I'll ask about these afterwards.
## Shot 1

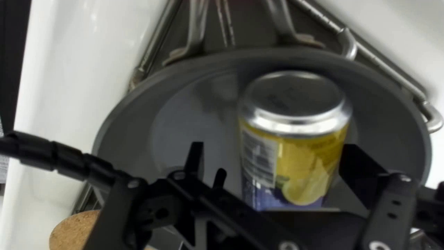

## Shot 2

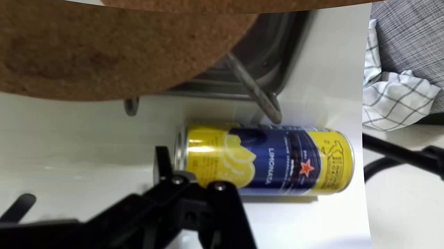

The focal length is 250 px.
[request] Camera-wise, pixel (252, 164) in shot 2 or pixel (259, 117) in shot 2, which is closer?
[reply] Pixel (252, 164) in shot 2 is closer.
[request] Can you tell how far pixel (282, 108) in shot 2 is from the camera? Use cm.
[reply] Approximately 21.1 cm.
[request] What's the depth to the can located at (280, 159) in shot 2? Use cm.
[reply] Estimated at 18.0 cm.
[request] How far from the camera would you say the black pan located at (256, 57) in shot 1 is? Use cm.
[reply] Its depth is about 11.8 cm.
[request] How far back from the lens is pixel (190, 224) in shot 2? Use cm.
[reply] That's 10.6 cm.
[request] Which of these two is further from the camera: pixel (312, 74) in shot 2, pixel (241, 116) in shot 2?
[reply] Farther: pixel (241, 116) in shot 2
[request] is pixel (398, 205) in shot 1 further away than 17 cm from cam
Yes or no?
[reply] no
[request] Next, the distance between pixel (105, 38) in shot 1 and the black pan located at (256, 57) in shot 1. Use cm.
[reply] Estimated: 12.4 cm.
